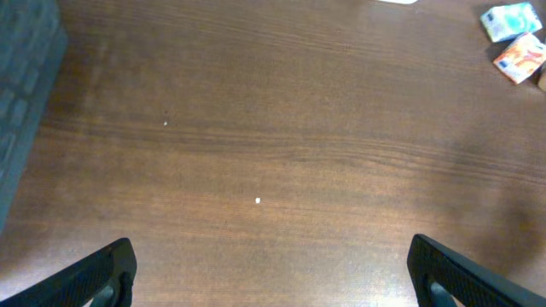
Question: Estimate, in the real 3D scene, the distance from the point at x=101, y=34 to the point at x=183, y=125. Don't use digits.
Answer: seventeen centimetres

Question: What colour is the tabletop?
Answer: The tabletop is brown.

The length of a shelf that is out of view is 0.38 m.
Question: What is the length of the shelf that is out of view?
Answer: The shelf is 0.38 m long.

Question: Which one is less deep in the scene, the orange pack at x=520, y=58 or the point at x=101, y=34?
Answer: the point at x=101, y=34

Question: How far do you reckon the spot at x=510, y=20 is from the orange pack at x=520, y=58? Don't use digits.
Answer: seven centimetres

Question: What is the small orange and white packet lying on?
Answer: The brown wooden surface.

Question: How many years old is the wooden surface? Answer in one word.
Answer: Unknown

